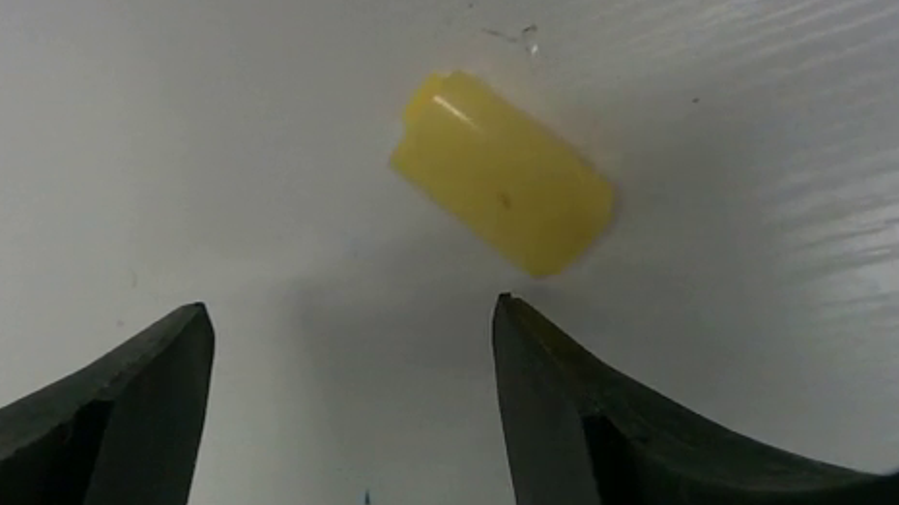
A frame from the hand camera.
quick check: the short yellow cap left or right of the tool tip
A. left B. right
B
how far ahead along the gripper direction is the short yellow cap
A. 0.6 in B. 1.1 in C. 0.3 in D. 1.9 in
B
